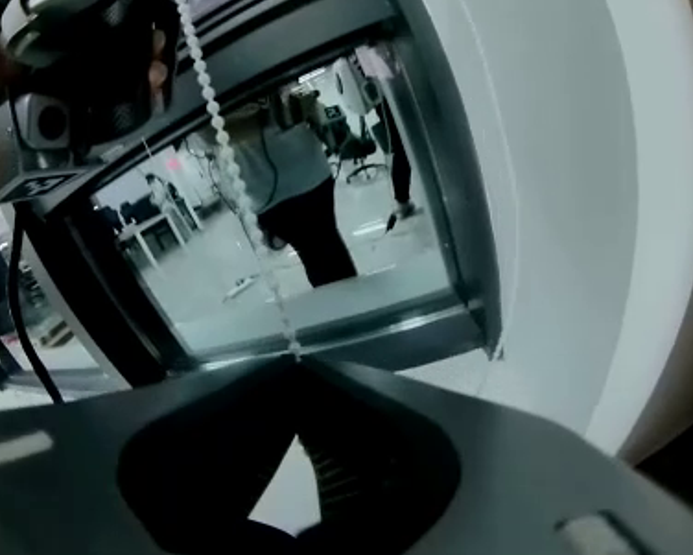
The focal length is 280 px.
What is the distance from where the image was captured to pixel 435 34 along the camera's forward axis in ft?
0.85

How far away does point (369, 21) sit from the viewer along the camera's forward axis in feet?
0.92

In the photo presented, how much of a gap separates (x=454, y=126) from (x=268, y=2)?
30.4 cm

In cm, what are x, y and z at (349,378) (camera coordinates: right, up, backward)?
(0.1, -3.2, -8.8)

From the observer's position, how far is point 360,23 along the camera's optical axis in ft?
0.93

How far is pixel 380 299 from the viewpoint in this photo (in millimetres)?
756

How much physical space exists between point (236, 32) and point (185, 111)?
146 millimetres

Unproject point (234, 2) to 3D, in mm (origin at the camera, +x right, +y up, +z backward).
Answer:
(-143, 375, -248)

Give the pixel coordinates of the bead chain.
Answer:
(211, 98)

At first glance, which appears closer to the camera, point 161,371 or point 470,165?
point 470,165

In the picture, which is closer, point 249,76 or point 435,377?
point 249,76

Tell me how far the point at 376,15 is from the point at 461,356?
0.60m

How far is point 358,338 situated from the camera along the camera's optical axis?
66.8 cm

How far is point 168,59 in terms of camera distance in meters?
0.10

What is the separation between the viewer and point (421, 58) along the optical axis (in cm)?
28.3

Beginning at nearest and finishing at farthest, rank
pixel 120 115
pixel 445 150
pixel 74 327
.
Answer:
pixel 120 115, pixel 445 150, pixel 74 327

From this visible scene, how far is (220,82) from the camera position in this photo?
313 millimetres

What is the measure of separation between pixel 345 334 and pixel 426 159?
0.44 meters
